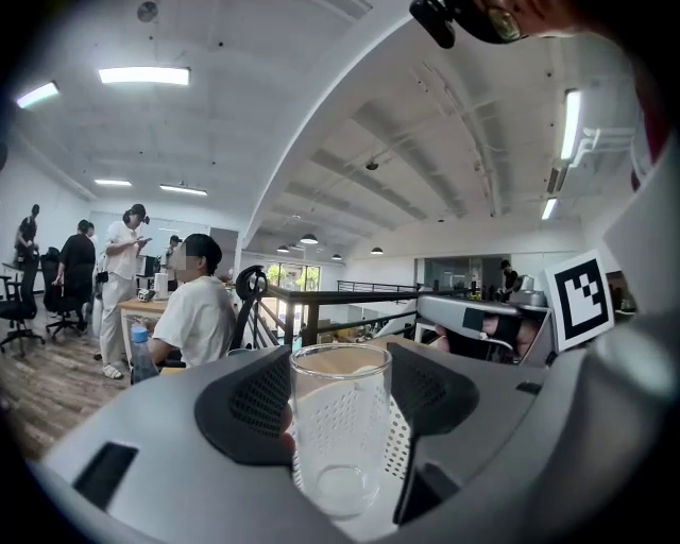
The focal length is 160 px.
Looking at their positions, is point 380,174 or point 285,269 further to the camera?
point 285,269

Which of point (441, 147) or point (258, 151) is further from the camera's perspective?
point (258, 151)

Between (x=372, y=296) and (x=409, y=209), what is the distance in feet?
16.880

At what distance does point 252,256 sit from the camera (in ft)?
20.039

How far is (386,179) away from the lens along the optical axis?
12.626 ft

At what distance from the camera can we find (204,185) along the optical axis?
12.208 feet

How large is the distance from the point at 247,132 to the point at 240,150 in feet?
1.922

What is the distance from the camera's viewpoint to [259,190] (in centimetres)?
436.0

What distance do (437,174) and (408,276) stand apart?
4352mm

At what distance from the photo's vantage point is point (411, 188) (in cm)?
409.6

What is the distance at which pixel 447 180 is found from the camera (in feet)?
10.582

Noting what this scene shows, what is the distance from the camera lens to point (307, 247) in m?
7.138

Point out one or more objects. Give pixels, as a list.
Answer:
- cup (340, 424)

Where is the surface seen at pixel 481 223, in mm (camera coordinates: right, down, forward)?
(5088, -1622, 4455)

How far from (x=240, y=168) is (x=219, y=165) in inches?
21.73

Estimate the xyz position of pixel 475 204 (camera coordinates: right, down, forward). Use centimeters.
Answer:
(437.9, -207.2, 399.5)

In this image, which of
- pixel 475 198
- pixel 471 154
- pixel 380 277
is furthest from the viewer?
pixel 380 277

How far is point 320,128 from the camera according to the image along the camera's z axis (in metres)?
0.913
